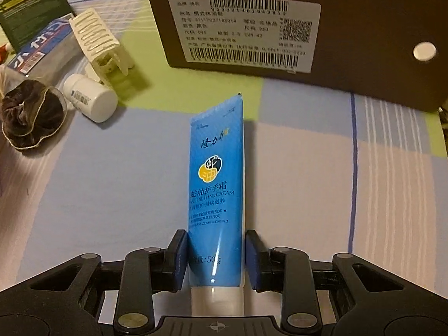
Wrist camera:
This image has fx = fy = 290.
From where this photo was taken, how far away is the blue hand cream tube seen at column 217, row 179? A rough figure will do.

Approximately 14 cm.

is the blue hand cream tube seen at column 217, row 179 thinner than 1 cm across
Yes or no?

No.

